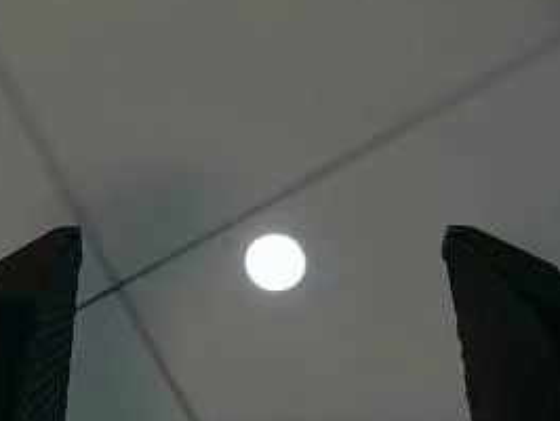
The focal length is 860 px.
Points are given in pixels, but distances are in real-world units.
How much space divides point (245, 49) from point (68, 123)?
18.7cm

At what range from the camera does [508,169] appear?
86.5cm

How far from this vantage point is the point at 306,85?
84.1 centimetres

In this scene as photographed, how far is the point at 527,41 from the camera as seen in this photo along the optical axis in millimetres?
900

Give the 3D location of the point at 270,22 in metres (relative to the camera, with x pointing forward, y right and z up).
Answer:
(0.848, -0.010, 0.187)

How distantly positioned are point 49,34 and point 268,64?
0.705ft

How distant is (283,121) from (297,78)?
0.05 metres

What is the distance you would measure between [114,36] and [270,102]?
0.537ft

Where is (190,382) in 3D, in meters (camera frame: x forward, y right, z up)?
(0.747, -0.078, -0.146)

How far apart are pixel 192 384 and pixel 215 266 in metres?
0.10

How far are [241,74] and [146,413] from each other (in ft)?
1.07

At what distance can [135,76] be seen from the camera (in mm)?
811

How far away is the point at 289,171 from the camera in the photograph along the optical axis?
816 mm

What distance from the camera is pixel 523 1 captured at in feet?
2.98

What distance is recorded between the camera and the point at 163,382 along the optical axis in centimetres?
74.3

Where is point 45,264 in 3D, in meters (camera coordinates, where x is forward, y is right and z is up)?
(0.097, -0.027, -0.006)

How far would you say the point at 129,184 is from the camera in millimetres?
784

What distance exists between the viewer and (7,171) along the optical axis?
2.521ft
